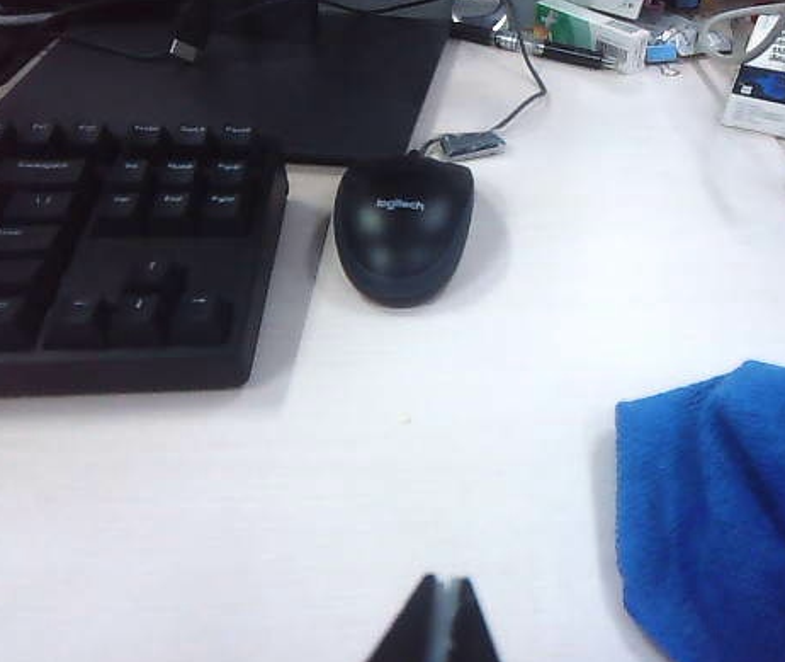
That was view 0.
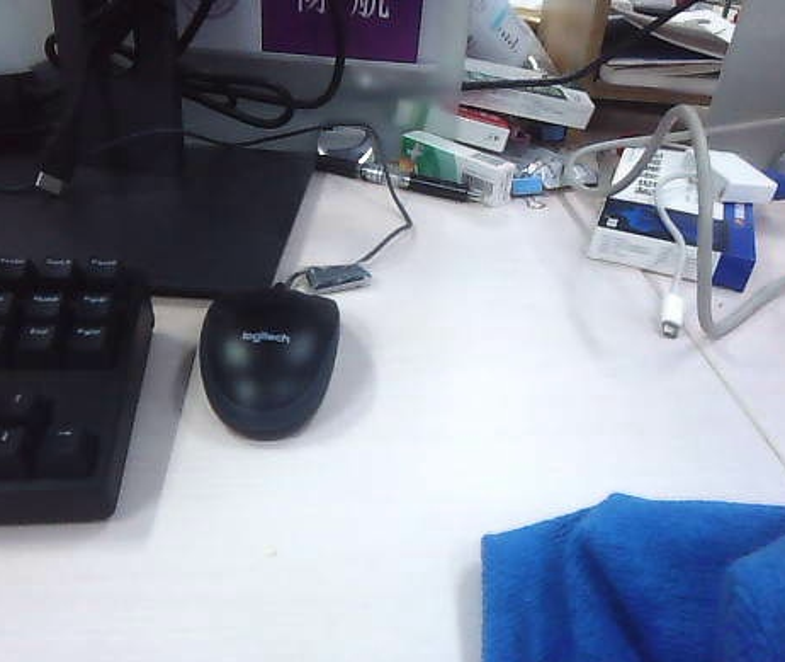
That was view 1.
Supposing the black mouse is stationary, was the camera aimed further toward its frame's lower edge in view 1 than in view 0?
no

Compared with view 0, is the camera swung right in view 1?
yes

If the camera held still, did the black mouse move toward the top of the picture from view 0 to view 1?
no

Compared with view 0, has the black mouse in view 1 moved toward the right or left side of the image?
left

